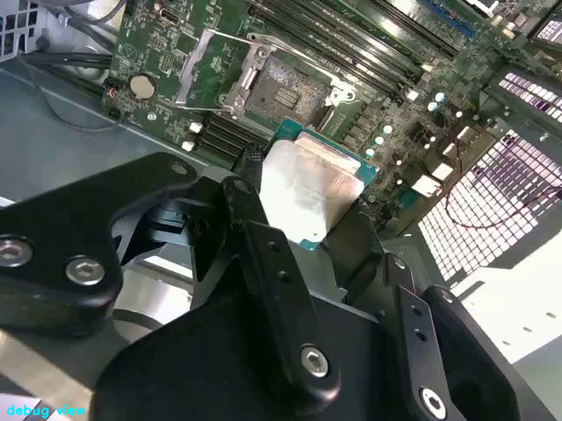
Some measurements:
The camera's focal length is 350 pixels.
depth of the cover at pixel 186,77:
0.24 metres
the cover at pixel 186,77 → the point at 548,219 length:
0.26 metres
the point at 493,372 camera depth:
0.09 metres
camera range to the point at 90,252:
0.06 metres
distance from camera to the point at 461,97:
0.30 metres
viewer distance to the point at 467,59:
0.28 metres
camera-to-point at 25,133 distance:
0.25 metres
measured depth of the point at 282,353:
0.06 metres
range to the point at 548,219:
0.22 metres
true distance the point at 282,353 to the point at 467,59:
0.31 metres
